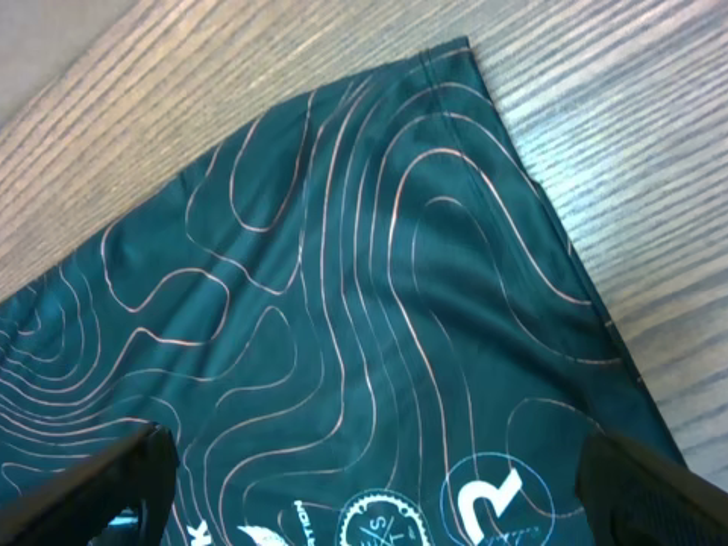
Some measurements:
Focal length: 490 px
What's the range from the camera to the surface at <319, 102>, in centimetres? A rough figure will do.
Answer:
Close to 22 centimetres.
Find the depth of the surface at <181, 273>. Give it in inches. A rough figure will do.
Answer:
Around 10 inches.
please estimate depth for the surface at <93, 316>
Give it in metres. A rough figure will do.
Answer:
Around 0.28 metres.
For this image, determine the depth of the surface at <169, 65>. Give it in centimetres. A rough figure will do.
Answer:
That's 26 centimetres.
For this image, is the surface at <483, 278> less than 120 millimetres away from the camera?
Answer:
No.
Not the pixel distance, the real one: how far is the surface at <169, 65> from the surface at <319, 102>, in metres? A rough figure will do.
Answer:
approx 0.10 metres
